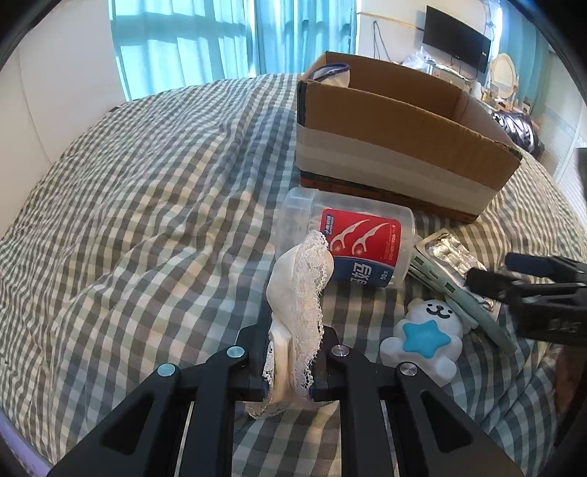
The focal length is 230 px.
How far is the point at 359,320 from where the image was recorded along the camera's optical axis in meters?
0.145

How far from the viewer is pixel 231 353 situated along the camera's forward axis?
78 mm

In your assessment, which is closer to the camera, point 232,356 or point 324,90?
point 232,356

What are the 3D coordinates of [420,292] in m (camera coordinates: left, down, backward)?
(-0.107, 0.032, -0.153)

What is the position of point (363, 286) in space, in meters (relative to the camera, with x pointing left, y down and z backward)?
(-0.057, 0.025, -0.156)

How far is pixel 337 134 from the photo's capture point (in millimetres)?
158

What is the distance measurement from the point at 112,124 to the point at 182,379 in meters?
0.570

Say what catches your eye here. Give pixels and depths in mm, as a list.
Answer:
- cardboard box [396, 147]: 149 mm
- bed [147, 206]: 183 mm

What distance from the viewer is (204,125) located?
27.5cm

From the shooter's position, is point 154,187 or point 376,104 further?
point 154,187

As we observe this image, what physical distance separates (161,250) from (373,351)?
0.175 metres

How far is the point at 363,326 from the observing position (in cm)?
14.3

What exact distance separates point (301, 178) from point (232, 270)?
11.5 centimetres

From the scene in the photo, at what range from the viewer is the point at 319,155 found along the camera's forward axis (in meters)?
0.181

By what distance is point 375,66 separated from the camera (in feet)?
0.699

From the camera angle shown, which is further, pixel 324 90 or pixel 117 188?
pixel 117 188

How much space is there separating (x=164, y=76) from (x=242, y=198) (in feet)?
3.155

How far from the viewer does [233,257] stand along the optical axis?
169 millimetres
